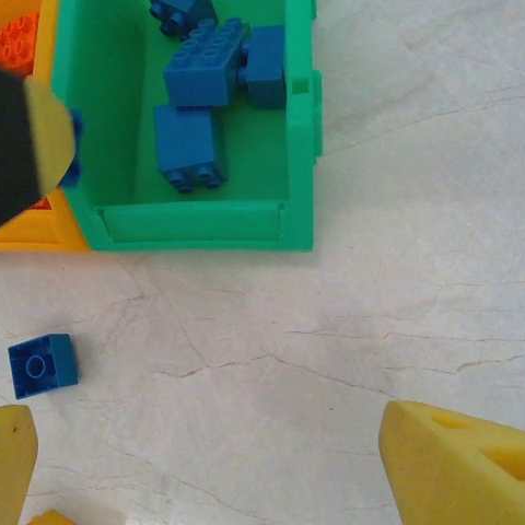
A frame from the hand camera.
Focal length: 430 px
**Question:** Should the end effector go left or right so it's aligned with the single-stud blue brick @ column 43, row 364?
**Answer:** left

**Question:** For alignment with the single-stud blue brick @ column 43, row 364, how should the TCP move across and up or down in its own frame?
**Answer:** 9.5 centimetres left, 9.4 centimetres down

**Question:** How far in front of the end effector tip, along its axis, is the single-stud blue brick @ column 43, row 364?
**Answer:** about 13.3 centimetres

